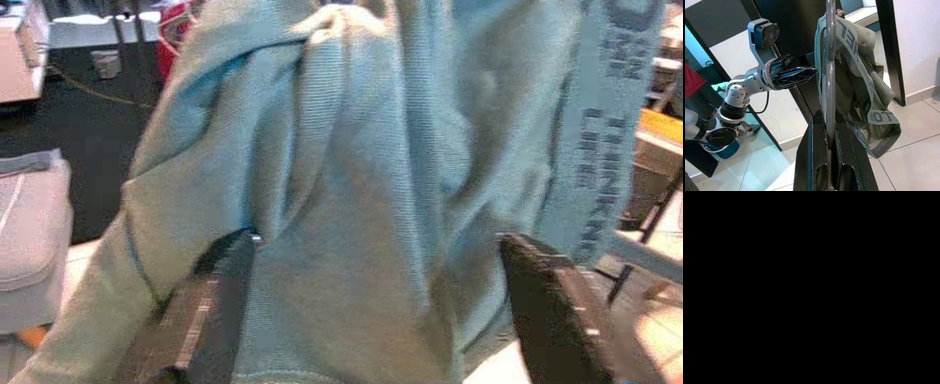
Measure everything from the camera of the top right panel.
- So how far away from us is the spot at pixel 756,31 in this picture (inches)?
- It's about 11.1 in away.
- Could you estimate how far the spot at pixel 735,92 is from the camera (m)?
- Roughly 0.344 m.
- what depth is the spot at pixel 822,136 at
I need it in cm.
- I'd estimate 7.2 cm.
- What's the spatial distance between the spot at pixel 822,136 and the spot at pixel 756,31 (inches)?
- Estimated: 10.4 in.
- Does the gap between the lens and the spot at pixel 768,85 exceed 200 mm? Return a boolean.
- True
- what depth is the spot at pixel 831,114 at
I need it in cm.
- It's 7.2 cm away.
